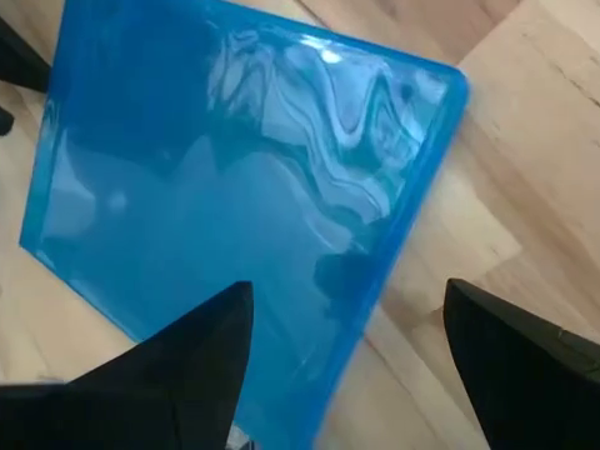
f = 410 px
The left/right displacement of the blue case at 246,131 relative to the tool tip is 3 cm left.
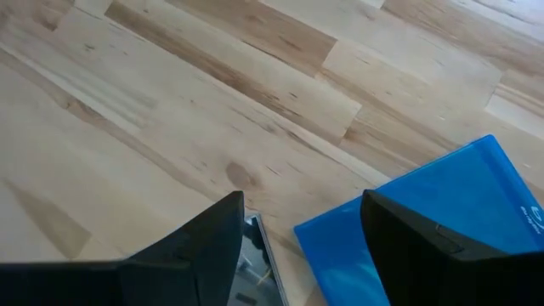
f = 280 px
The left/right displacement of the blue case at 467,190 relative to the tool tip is 14 cm right.
